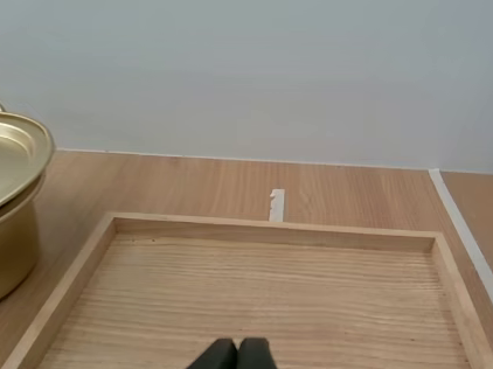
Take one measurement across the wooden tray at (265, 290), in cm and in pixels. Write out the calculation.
Real size: about 26.1 cm
Opposite edges: (39, 312), (486, 341)
Size in the image = sqrt((486 - 39)^2 + (341 - 312)^2) = 448 px
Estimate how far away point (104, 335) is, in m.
0.270
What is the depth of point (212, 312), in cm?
28.9
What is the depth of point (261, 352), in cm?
11.0
